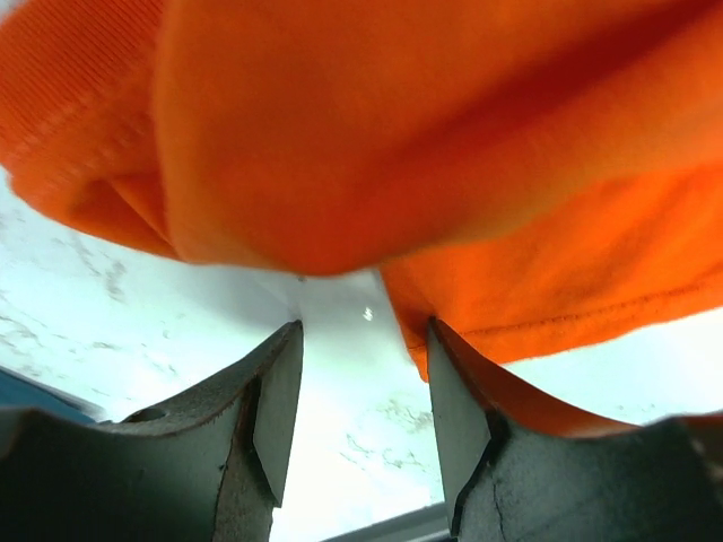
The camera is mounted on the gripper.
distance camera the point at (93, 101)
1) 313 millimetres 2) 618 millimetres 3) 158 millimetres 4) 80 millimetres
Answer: 4)
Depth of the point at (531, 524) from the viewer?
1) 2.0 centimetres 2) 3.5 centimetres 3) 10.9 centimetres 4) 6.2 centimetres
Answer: 4)
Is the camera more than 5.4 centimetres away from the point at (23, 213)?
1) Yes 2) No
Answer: 1)
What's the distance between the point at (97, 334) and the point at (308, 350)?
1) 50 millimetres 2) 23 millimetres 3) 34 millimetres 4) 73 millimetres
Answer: 4)
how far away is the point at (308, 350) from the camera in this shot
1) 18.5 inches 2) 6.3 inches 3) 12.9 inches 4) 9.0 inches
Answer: 2)
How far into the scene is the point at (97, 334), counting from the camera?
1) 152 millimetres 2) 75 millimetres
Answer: 1)
